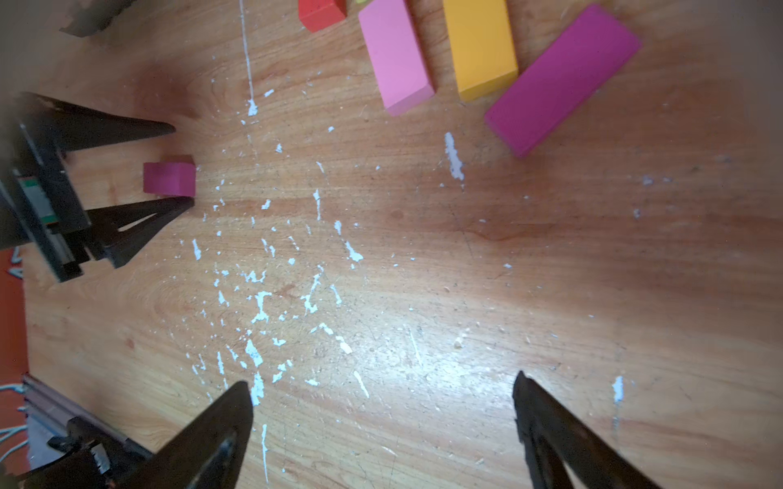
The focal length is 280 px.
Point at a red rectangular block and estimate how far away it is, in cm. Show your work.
Location: (322, 19)
Endpoints: (299, 16), (346, 16)
Apparent size = 346 - 299 = 47 px
Actual size ≈ 3.2 cm
Depth = focal length · actual size / apparent size = 280 · 3.2 / 47 = 19.1 cm
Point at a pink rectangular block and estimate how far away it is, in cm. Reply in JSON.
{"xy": [169, 177], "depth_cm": 25.9}
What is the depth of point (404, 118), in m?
0.178
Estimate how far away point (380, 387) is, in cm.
19.3
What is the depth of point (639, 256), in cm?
13.2
